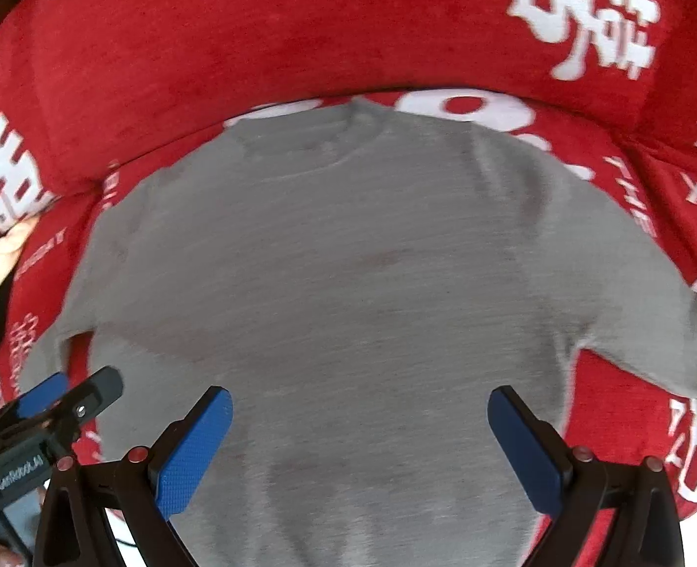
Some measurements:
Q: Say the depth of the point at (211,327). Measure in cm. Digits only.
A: 20.8
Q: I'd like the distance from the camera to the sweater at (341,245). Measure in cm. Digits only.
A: 20.8
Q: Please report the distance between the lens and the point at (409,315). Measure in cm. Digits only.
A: 18.4
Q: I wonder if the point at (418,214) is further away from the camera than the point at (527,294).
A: yes
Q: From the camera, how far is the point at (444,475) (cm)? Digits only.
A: 15.2
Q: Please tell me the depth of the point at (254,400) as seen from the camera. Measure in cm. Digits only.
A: 18.6
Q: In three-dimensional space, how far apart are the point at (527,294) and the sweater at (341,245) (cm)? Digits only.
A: 12.9
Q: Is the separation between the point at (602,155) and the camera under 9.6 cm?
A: no
